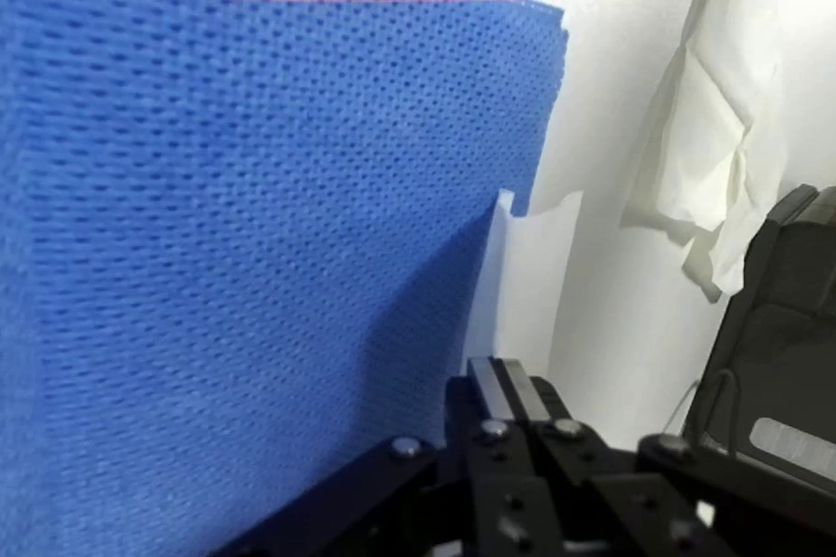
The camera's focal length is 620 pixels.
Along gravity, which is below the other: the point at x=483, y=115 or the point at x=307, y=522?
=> point at x=483, y=115
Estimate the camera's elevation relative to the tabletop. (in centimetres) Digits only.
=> 11.6
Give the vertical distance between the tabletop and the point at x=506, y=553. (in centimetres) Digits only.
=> 9.2
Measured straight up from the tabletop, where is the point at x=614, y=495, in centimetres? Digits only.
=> 9.7
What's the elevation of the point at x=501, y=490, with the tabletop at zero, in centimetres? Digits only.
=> 8.3
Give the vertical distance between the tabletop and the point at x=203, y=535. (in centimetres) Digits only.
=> 0.0
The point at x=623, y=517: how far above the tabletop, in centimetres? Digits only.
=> 10.0
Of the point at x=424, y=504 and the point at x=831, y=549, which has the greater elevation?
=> point at x=831, y=549
